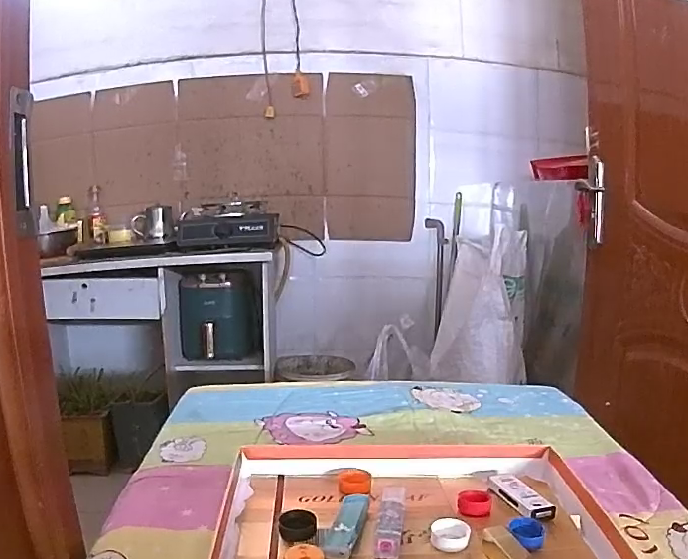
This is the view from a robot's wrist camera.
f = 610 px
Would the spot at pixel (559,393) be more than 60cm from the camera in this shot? Yes
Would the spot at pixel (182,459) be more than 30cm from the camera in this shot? Yes
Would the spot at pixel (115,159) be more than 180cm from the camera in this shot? Yes
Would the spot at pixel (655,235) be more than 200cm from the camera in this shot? No
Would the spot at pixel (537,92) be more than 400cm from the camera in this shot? No
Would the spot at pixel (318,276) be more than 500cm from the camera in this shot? No
